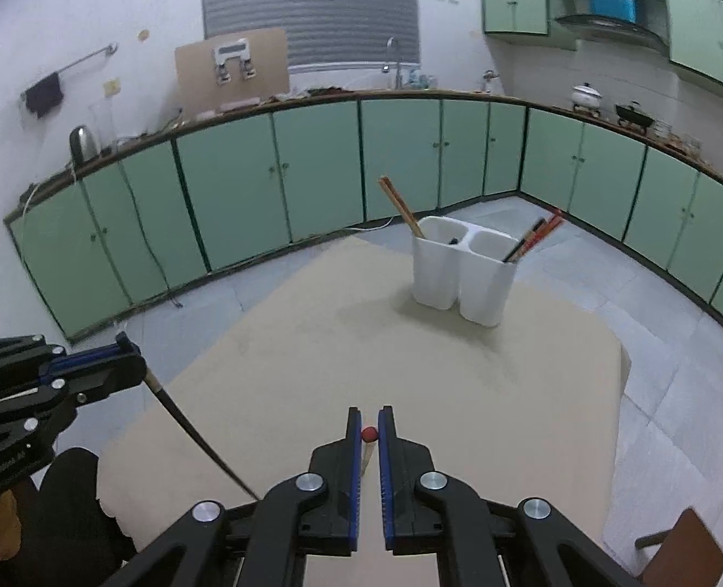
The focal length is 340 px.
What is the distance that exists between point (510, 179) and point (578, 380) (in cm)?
227.4

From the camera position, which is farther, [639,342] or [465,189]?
[465,189]

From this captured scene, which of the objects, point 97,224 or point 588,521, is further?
point 97,224

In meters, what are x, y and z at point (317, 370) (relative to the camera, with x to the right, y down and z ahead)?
(-0.058, 0.099, 0.423)

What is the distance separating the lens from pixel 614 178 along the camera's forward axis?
1.573m

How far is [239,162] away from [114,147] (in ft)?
2.077

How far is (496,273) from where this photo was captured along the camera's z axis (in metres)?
0.403

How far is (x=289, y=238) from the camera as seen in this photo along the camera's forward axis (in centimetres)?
167.4

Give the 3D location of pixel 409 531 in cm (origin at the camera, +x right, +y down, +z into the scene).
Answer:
(1.1, 5.4, 6.2)

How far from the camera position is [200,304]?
1.422 m

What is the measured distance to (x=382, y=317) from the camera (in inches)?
19.61

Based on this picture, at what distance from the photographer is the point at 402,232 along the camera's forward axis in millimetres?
1850

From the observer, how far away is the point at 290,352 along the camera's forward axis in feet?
1.476

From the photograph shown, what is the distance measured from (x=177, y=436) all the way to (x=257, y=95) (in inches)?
62.47

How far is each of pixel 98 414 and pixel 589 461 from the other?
4.902 feet

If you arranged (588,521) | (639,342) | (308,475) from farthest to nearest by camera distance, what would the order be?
1. (639,342)
2. (588,521)
3. (308,475)

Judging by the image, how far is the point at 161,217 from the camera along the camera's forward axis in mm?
1266

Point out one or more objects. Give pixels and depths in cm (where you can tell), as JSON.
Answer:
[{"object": "dark chopstick", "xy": [195, 434]}, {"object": "brown chair", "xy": [687, 564]}, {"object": "white two-compartment holder", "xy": [445, 282], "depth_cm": 46.5}]
